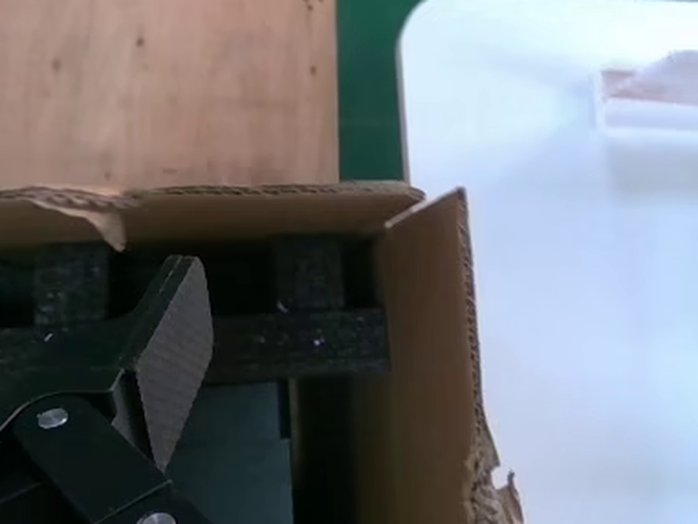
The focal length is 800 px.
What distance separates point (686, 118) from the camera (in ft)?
1.991

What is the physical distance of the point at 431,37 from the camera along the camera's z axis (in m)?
0.581

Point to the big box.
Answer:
(418, 338)

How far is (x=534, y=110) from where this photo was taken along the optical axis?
0.586 metres

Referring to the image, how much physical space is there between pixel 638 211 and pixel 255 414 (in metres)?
0.317

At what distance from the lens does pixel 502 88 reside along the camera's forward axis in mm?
585

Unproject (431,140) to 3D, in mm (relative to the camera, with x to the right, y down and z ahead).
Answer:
(60, -88, 570)

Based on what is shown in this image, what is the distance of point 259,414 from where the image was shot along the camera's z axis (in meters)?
0.539

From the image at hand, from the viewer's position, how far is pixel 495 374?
1.818 feet

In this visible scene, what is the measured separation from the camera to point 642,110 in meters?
0.601

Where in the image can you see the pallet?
(52, 61)

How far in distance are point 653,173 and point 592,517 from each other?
0.847 ft

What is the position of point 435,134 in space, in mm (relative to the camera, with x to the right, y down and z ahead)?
(63, -92, 571)

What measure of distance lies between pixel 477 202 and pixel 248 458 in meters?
0.236

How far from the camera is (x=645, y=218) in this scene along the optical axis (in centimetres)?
58.9
